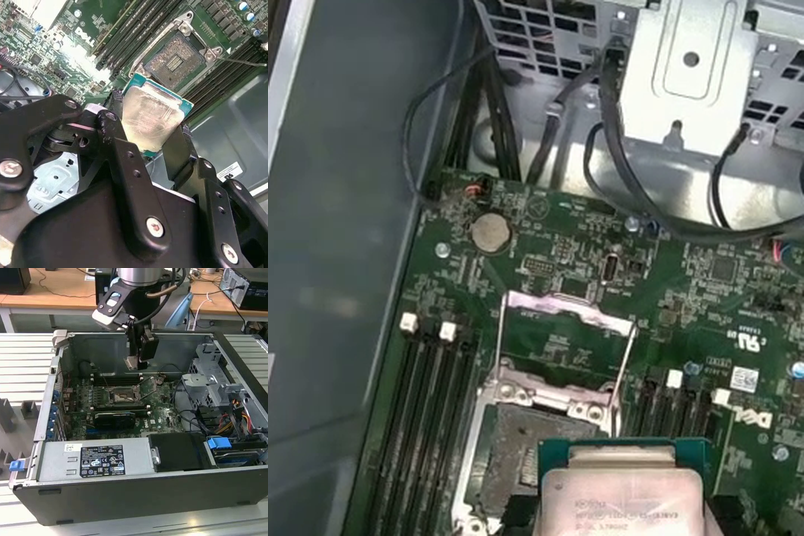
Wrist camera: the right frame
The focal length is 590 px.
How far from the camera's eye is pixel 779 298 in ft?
0.96

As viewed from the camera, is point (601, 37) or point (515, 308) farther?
point (515, 308)

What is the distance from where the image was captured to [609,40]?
26.8 centimetres

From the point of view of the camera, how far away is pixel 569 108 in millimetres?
332

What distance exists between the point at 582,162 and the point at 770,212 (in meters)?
0.11

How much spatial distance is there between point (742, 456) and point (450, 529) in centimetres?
15.4

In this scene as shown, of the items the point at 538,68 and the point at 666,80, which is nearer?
the point at 666,80

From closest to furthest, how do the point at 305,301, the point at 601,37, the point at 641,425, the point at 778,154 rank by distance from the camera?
the point at 305,301 < the point at 601,37 < the point at 641,425 < the point at 778,154

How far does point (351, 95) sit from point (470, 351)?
0.14 meters

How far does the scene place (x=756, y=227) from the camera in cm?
31.2

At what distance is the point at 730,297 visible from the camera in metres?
0.30

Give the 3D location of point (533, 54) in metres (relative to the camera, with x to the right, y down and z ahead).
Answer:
(-0.001, -0.109, 0.306)

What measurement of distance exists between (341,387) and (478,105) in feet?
0.55

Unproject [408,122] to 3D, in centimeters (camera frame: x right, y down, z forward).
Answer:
(-5.8, -6.7, 28.1)

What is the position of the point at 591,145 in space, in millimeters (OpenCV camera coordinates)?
(30, -65, 316)

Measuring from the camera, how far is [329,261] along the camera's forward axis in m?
0.24

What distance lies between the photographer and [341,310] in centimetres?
26.0

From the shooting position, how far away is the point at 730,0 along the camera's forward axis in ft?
0.75

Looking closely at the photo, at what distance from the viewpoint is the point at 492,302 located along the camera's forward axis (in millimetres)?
311

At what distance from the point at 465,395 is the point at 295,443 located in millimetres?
87

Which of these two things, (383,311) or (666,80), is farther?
(383,311)

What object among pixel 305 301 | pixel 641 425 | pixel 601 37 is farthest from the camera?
pixel 641 425
